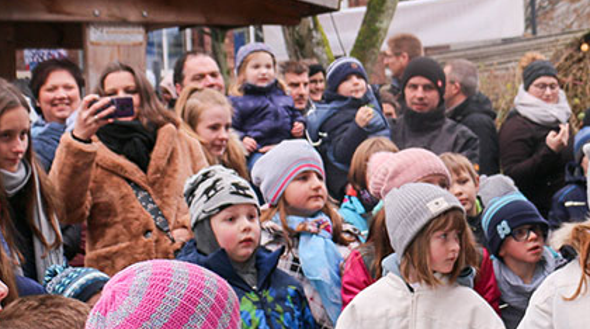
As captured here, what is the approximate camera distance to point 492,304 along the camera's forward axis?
4646 mm

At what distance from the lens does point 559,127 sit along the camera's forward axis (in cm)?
732

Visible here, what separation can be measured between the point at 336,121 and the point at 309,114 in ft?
1.25

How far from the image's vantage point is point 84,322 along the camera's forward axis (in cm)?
306

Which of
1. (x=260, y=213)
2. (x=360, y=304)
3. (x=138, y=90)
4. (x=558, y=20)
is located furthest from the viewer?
(x=558, y=20)

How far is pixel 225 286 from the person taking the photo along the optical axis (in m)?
2.83

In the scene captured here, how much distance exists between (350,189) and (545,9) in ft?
62.1

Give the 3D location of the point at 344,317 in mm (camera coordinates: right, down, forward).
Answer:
(190, 581, 4219)

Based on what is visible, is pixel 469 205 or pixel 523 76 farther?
pixel 523 76

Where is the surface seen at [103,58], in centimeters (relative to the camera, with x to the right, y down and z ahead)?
(-121, -68, 738)

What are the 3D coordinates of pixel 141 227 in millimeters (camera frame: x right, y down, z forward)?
(-713, 296, 5367)

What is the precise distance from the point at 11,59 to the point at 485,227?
3829 mm

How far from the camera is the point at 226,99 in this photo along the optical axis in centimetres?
672

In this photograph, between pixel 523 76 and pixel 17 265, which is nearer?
pixel 17 265

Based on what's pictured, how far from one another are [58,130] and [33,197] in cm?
132

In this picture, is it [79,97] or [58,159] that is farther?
[79,97]

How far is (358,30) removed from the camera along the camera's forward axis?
16.2 metres

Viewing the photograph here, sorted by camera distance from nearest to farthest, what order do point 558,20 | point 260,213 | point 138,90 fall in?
1. point 260,213
2. point 138,90
3. point 558,20

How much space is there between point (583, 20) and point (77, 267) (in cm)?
2230

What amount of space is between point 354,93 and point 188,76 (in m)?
1.12

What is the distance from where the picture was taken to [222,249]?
439cm

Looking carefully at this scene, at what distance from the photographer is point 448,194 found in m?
4.27

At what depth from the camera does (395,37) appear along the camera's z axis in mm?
10529
